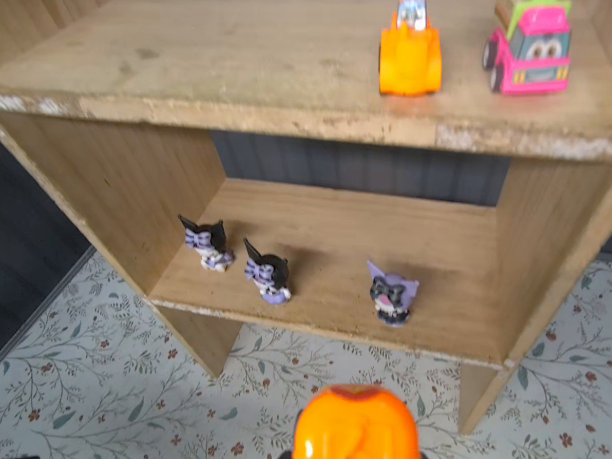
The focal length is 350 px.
Can I get the width of the pink-sided car at 528,61? Roughly is fine. Tell me briefly.
A gripper closing on the pink-sided car at 528,61 needs an opening of about 4 cm.
